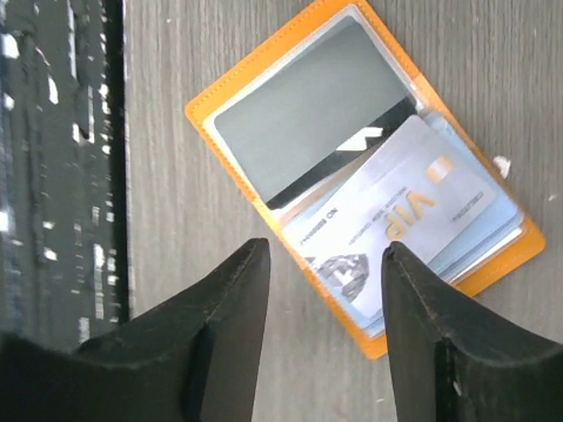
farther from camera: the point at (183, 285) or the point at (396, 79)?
The point at (183, 285)
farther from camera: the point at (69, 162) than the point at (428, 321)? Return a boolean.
True
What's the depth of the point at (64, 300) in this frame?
292 millimetres
